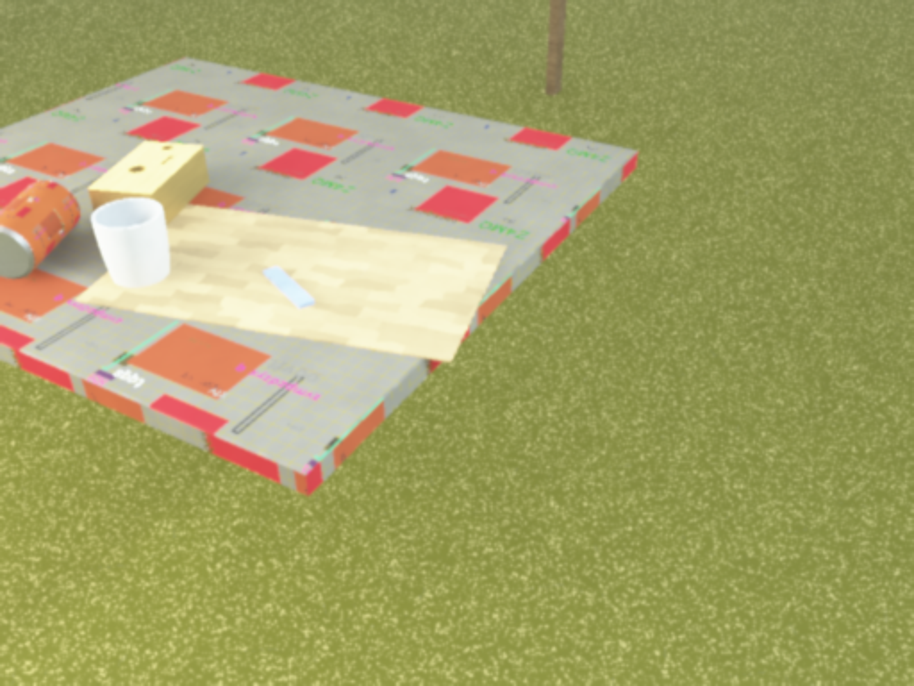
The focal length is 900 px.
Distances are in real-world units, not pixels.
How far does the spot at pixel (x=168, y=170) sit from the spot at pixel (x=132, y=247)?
194mm
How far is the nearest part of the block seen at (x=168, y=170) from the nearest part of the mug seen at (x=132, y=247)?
27mm
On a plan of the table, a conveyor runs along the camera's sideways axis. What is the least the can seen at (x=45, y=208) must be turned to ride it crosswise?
6°
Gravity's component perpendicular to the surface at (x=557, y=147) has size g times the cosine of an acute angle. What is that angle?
0°
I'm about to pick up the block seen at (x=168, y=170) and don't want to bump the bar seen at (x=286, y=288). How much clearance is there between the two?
173mm
